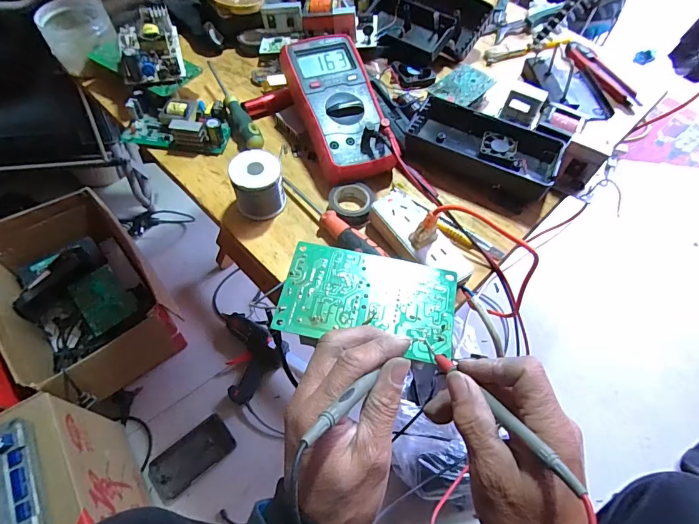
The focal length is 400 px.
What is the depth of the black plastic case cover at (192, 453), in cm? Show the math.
Edges: (153, 487), (228, 428)
Real size ~ 19.0 cm
Size in the image = sqrt((228 - 153)**2 + (487 - 428)**2) = 95 px
Distance = focal length * real size / size in the image = 400 * 19.0 / 95 = 80.0 cm
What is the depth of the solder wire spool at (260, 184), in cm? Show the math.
Edges: (256, 149), (256, 221)
Real size ~ 7.6 cm
Size in the image = 221 - 149 = 72 px
Distance = focal length * real size / size in the image = 400 * 7.6 / 72 = 42.2 cm
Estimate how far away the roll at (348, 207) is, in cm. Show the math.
Edges: (328, 199), (375, 199)
Real size ~ 5.2 cm
Size in the image = 375 - 328 = 47 px
Distance = focal length * real size / size in the image = 400 * 5.2 / 47 = 44.3 cm
